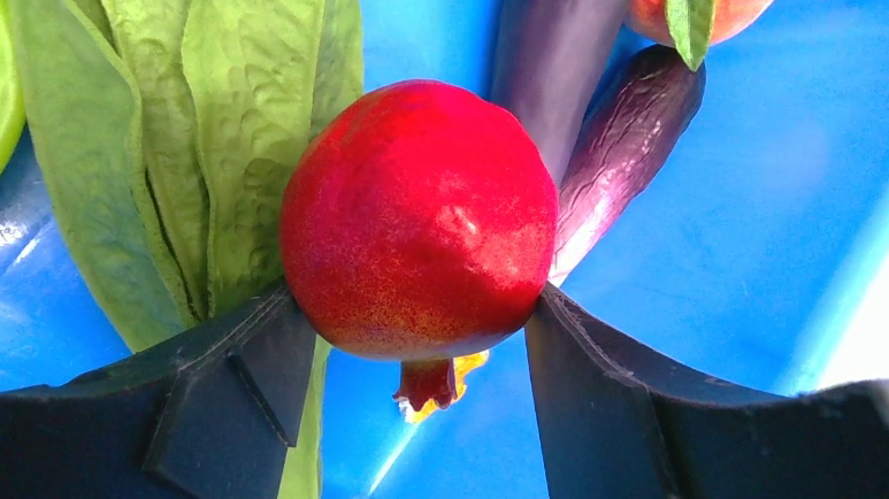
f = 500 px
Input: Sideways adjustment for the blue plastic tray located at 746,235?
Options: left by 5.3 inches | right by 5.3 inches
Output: right by 5.3 inches
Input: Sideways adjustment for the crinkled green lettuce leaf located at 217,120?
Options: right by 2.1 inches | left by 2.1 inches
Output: left by 2.1 inches
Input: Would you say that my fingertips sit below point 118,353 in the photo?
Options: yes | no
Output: no
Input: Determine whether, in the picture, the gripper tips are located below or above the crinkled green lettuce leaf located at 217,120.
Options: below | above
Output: below
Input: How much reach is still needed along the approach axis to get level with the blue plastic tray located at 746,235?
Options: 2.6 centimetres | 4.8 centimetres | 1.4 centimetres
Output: 4.8 centimetres
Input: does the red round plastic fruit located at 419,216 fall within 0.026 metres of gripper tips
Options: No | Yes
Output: No
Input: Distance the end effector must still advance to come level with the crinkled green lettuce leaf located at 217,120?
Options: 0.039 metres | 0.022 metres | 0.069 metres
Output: 0.022 metres
